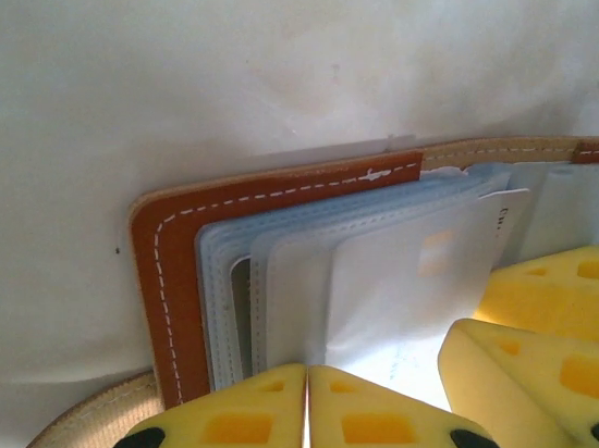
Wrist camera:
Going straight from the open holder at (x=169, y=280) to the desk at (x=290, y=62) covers 4.1 cm.
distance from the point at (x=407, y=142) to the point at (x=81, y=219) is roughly 6.2 cm
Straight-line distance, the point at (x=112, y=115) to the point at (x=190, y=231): 2.1 cm.
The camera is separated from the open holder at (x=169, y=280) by 7.3 cm.
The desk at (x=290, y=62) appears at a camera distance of 6.8 cm.
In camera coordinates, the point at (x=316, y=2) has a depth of 6.5 cm.
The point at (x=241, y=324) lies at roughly 8.2 cm from the camera.
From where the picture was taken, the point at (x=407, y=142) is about 8.8 cm away.
